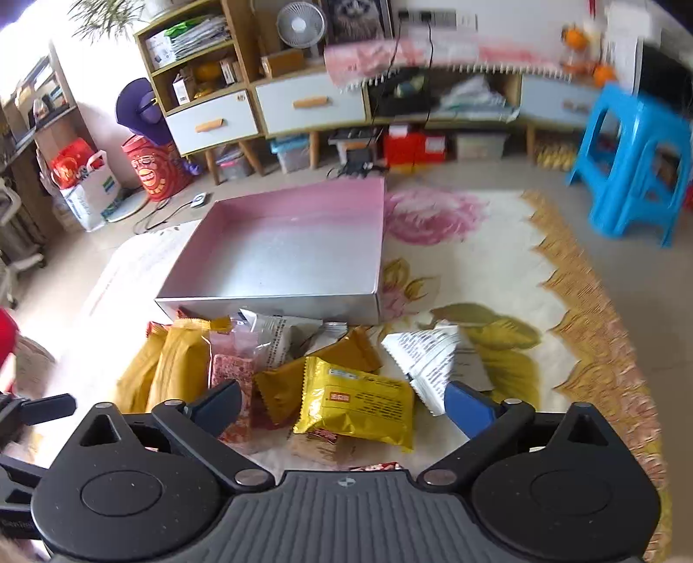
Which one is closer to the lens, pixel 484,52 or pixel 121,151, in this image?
pixel 484,52
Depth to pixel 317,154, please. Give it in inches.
45.7 in
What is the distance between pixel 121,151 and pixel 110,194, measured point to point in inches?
9.7 in
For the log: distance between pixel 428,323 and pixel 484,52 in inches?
42.2 in
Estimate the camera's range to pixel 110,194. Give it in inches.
52.3 in
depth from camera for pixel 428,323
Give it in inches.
11.9 in
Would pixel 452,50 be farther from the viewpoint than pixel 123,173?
no
